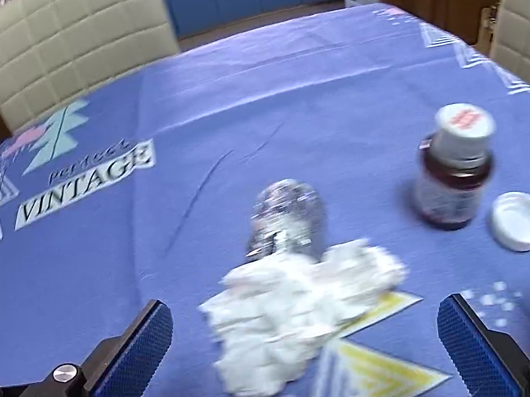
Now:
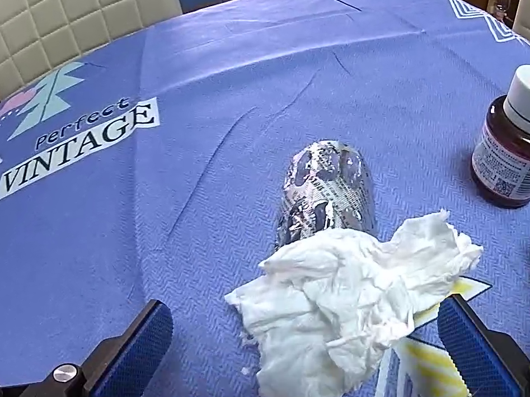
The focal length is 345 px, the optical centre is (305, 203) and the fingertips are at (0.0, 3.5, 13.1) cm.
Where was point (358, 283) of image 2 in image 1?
[291, 296]
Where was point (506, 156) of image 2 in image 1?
[438, 186]
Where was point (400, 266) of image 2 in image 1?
[330, 283]
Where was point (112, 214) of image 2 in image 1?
[114, 243]
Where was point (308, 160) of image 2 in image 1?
[267, 198]
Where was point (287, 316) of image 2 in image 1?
[243, 320]
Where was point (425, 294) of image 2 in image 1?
[351, 305]
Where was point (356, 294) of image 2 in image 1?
[289, 304]
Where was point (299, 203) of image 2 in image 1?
[259, 232]
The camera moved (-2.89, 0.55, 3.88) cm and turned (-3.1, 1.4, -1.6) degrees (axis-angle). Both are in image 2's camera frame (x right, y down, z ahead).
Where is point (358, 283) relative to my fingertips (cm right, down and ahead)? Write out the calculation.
In image 1: (291, 296)
Lens distortion: small
With the camera's turn undone = (291, 296) rotated by (3.1, -1.4, 1.6) degrees = (280, 276)
Parallax in x = 280 - 358 = -78 px
Pixels from centre = 280 - 305 = -25 px
Depth = (focal length * move right - pixels from centre * move ahead) / parallax = (345 * (-2.89) - (-25) * 3.88) / (-78) = (-997.05 - (-97)) / (-78) = -900.05 / (-78) = 11.5 cm
Right of the camera = (x - centre x) * depth / focal length = (358 - 305) * 11.5 / 345 = 1.8 cm
Down from the camera = (y - centre y) * depth / focal length = (283 - 203) * 11.5 / 345 = 2.7 cm
Offset = (right, down, depth) - fingertips = (1.8, 2.7, 11.5) - (0.0, 3.5, 13.1) = (1.8, -0.8, -1.6) cm
Would the fingertips close on that exact spot? maybe
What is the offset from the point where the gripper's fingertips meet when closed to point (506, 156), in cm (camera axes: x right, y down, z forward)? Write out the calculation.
In image 1: (438, 186)
Lens distortion: too large to triangulate
Estimated depth ~ 14.6 cm
Right of the camera ~ 9.8 cm
Down from the camera ~ -2.3 cm
Offset = (right, down, depth) - fingertips = (9.8, -2.3, 14.6) - (0.0, 3.5, 13.1) = (9.8, -5.8, 1.5) cm
Would the fingertips close on that exact spot? no
